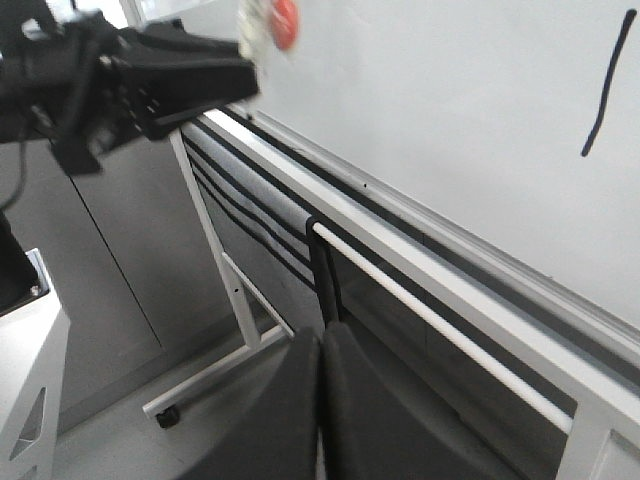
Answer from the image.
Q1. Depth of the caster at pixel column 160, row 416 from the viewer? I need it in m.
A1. Approximately 1.204 m.

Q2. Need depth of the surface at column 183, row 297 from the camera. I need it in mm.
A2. Approximately 1172 mm.

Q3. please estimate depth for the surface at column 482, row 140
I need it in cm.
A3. Approximately 25.2 cm.

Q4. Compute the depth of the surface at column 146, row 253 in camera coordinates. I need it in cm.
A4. Approximately 105.6 cm.

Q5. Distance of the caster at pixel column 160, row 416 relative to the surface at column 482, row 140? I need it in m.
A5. Approximately 1.179 m.

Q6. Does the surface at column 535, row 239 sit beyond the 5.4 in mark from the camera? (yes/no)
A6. Yes.

